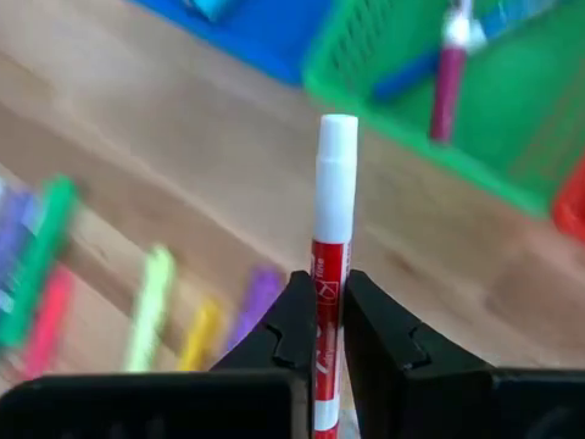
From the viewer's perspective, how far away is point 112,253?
0.262 metres

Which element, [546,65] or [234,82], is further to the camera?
[234,82]

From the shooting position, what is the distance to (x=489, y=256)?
20.6 cm

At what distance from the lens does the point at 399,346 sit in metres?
0.065

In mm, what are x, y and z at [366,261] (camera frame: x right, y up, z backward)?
(41, -23, -222)

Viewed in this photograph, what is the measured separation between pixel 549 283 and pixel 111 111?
0.275 metres

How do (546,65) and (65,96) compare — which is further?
(65,96)

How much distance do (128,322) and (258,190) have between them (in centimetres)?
12.6

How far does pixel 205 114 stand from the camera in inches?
9.53

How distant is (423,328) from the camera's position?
0.072m

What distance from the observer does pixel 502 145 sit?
0.199 meters

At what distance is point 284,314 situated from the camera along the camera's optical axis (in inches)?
3.10

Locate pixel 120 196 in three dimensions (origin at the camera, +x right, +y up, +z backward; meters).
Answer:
(-0.113, 0.015, -0.259)

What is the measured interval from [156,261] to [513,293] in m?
0.201

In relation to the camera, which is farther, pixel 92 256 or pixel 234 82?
pixel 92 256

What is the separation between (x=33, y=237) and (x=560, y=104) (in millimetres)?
318

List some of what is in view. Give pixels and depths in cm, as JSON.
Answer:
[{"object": "red marker", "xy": [328, 268], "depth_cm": 9.6}, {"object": "green basket", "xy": [530, 110], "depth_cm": 19.5}]

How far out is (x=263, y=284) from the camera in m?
0.224
